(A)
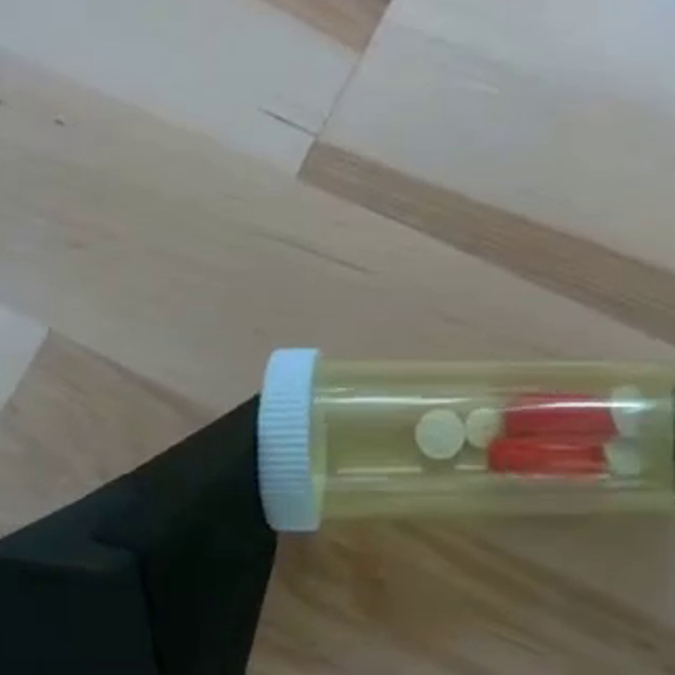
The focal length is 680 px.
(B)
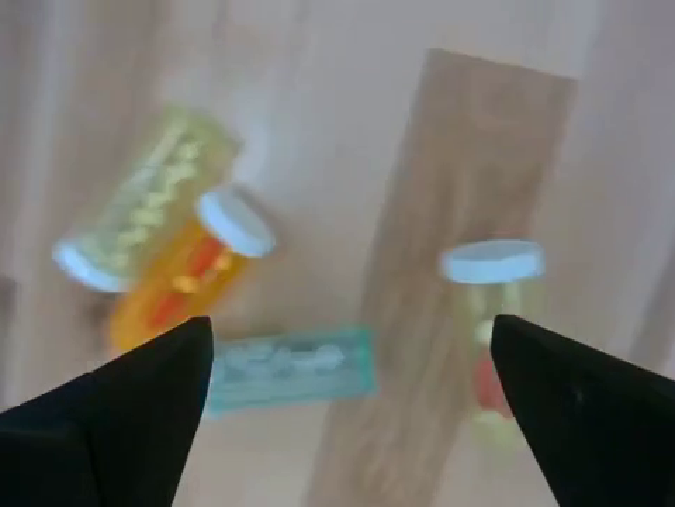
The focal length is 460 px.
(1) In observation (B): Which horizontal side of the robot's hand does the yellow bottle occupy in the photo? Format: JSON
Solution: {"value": "left"}
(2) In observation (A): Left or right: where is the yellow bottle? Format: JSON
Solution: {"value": "right"}
